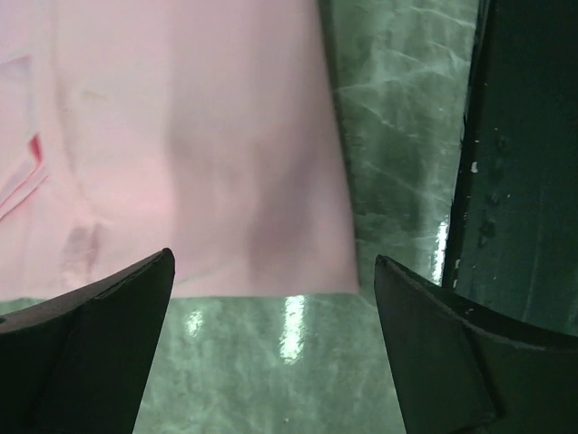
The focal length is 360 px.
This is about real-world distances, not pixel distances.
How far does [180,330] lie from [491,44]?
251 millimetres

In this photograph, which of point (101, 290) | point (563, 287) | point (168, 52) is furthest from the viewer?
point (168, 52)

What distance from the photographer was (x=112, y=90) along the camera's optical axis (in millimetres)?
236

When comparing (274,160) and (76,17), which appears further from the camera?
(76,17)

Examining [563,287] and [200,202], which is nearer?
[563,287]

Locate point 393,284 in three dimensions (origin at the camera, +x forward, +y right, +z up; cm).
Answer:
(12.3, 3.6, -2.3)

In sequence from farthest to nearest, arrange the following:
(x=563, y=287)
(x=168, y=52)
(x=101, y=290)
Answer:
(x=168, y=52), (x=563, y=287), (x=101, y=290)

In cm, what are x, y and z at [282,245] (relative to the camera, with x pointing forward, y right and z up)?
(21.9, -0.4, -1.8)

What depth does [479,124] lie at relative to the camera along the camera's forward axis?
0.184m

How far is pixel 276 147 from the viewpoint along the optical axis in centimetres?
21.3

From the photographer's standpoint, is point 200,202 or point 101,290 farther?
point 200,202

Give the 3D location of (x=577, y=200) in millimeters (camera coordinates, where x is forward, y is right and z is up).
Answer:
(175, 143, 8)

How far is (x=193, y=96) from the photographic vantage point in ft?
0.731

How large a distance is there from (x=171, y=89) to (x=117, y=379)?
18.1cm

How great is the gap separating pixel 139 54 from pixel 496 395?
254 mm

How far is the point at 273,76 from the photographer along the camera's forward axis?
8.22 inches

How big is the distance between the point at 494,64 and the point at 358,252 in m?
0.121

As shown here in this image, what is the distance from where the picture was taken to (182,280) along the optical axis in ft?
0.780

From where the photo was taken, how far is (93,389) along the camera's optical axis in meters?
0.088

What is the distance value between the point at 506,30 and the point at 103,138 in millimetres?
248

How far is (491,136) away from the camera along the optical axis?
0.600ft

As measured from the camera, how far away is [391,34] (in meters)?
0.191

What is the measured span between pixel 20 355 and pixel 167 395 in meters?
0.219
